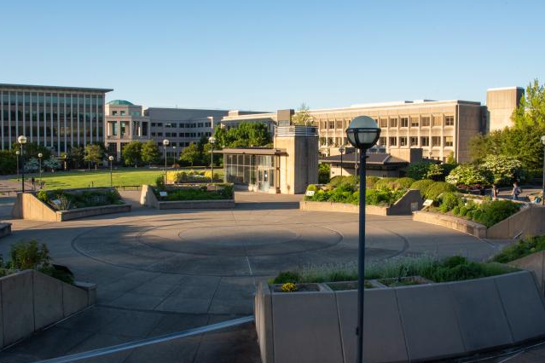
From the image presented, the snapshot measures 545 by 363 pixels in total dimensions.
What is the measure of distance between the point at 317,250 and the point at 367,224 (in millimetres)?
6606

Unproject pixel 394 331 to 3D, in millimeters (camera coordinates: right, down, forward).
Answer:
(2011, 2492, 8738)

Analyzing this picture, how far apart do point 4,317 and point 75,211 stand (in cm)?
1888

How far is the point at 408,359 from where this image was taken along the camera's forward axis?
860 cm

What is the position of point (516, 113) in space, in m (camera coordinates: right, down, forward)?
(32.43, -9.06, 70.55)

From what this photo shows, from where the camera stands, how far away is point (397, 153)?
174 ft

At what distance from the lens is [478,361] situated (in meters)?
8.93

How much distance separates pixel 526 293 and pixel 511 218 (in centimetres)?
1246

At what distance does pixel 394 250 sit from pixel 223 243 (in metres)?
6.34

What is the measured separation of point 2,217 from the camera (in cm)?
2853

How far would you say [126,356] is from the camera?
9066 mm

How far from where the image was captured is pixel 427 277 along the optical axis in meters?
10.5

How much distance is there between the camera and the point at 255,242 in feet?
66.0

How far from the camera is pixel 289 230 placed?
913 inches

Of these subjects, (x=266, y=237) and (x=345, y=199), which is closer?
(x=266, y=237)

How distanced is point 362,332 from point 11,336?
6.42m

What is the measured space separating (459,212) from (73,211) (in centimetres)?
1953

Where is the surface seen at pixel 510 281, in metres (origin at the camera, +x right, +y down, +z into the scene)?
(4.45, 1.88, 9.99)

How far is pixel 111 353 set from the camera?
9.20 meters

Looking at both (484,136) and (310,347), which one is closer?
(310,347)

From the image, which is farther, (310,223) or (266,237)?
(310,223)

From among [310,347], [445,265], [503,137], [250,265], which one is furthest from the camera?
[503,137]

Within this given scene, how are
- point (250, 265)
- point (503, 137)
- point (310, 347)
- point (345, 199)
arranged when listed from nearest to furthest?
point (310, 347)
point (250, 265)
point (345, 199)
point (503, 137)
